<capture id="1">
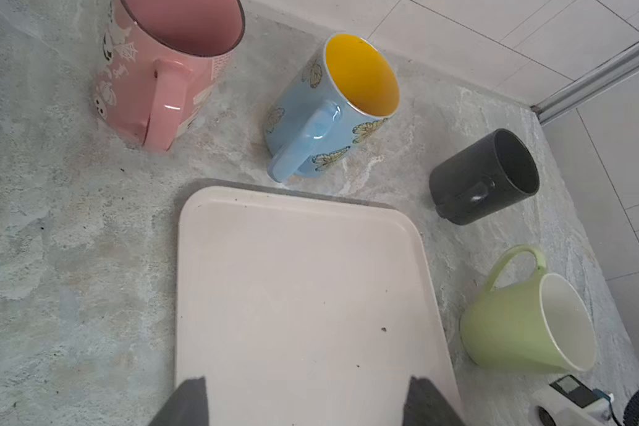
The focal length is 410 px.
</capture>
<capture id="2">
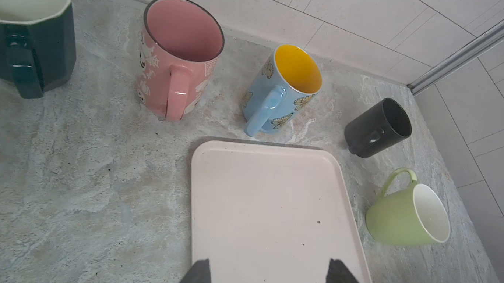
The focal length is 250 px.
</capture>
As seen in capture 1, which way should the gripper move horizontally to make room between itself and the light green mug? left
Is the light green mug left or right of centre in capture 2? right
